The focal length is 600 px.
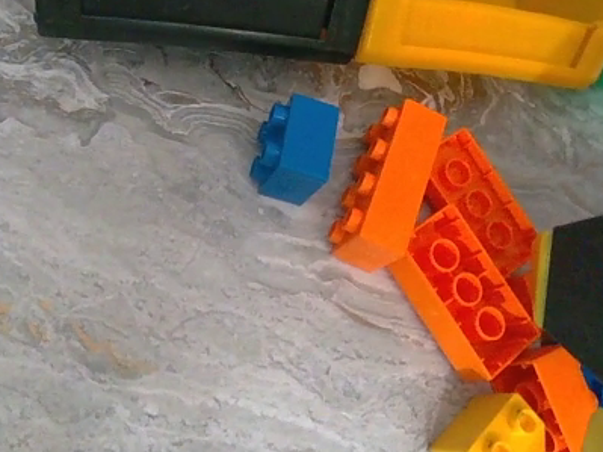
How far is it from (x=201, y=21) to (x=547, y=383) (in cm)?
18.6

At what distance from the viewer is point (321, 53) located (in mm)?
235

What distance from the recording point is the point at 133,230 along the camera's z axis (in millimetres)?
221

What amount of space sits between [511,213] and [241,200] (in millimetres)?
117

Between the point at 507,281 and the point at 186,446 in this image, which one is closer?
the point at 186,446

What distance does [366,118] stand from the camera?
0.879ft

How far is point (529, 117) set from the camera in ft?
0.983

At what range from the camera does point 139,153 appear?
0.753 feet

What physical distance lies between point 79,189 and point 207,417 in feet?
0.316

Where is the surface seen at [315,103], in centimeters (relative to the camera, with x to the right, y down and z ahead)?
(0.5, -4.6, 22.4)

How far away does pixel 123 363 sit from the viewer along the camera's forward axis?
0.207 m

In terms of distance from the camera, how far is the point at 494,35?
0.251 m

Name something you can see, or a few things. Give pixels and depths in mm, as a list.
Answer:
- black bin (194, 8): 213 mm
- yellow-orange bin (496, 30): 250 mm

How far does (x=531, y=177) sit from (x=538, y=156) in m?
0.013

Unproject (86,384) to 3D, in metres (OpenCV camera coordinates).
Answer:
(-0.074, 0.055, 0.202)

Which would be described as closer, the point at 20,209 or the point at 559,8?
the point at 20,209

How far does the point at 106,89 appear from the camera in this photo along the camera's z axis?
232mm
